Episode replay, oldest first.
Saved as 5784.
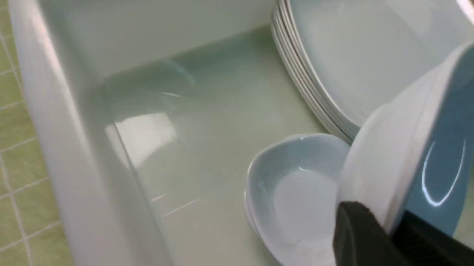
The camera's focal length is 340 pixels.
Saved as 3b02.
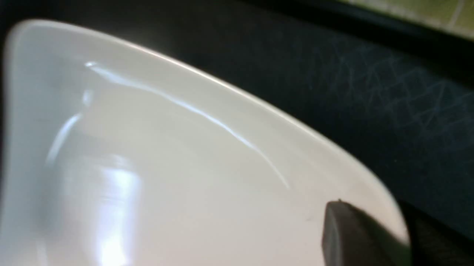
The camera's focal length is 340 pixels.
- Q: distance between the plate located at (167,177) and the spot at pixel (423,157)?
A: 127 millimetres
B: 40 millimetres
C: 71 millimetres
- A
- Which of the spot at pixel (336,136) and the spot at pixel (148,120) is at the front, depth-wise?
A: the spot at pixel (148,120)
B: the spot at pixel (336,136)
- B
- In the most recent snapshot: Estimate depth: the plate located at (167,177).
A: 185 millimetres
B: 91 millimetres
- A
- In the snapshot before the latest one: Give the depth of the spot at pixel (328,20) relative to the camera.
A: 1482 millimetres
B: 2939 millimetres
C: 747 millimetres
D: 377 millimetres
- D
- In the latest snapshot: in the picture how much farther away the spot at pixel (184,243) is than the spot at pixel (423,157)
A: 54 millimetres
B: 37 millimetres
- B
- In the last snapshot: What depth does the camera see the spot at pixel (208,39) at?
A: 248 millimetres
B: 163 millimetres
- B
